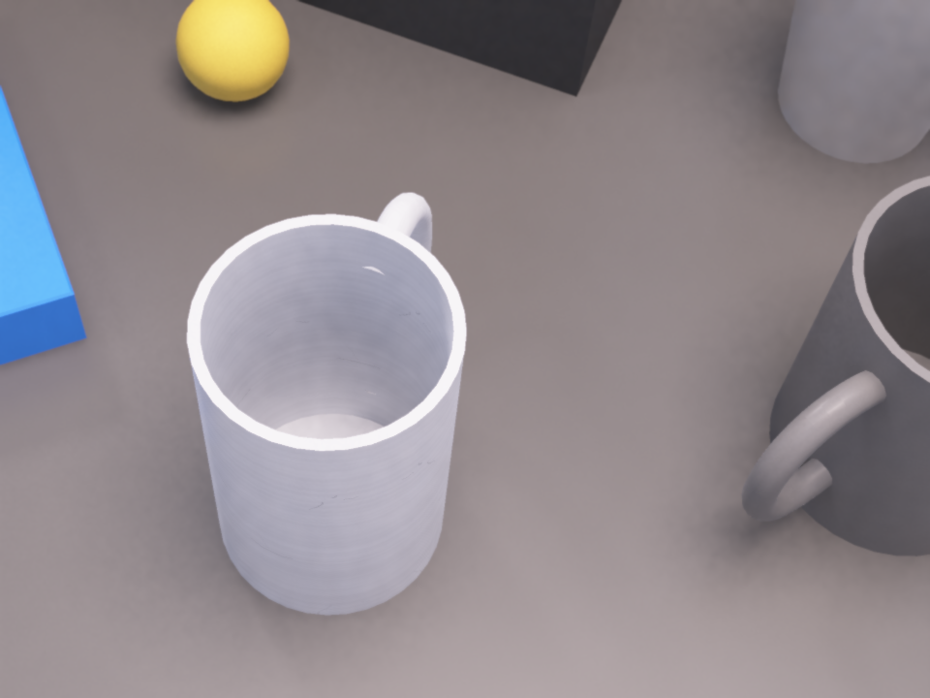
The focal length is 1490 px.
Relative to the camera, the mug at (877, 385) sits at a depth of 0.402 m.
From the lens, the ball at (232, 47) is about 0.511 m away.
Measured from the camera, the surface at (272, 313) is 0.414 m away.
